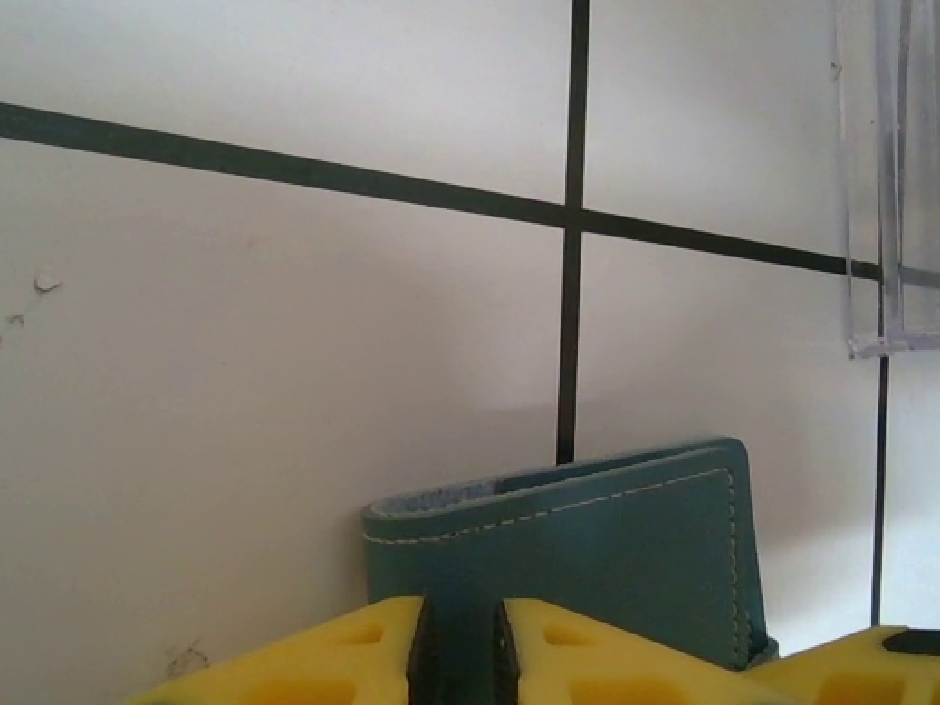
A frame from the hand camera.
Please find the distance between the card holder at pixel (605, 539) and the gripper's fingertips. (Unit: metres)
approx. 0.028 m
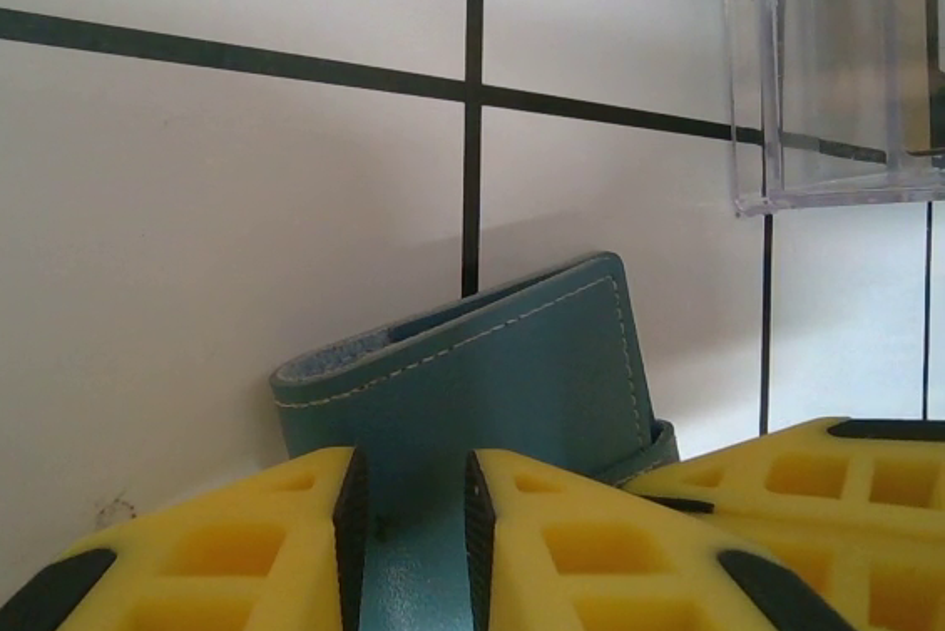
Please find the distance between the card holder at pixel (494, 369) and the gripper's fingertips. (Unit: metres)
approx. 0.023 m
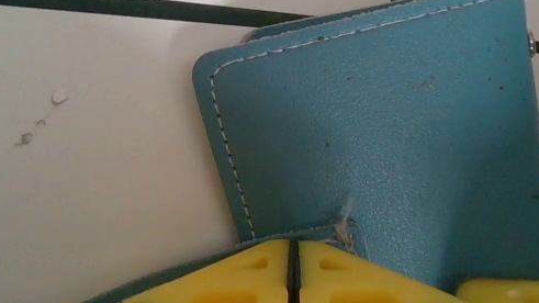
Please find the distance between the card holder at pixel (401, 123) and the gripper's fingertips. (Unit: metres)
approx. 0.038 m
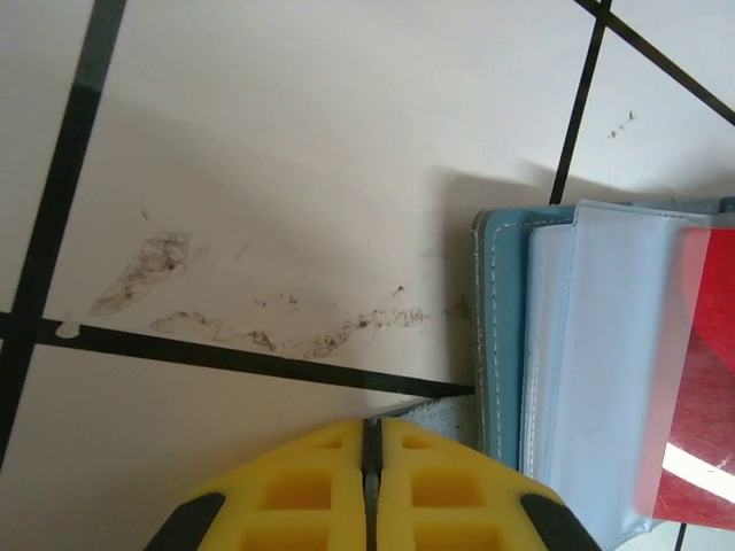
Please find the distance between the red card at pixel (695, 379) and the gripper's fingertips. (Unit: metres)
approx. 0.088 m
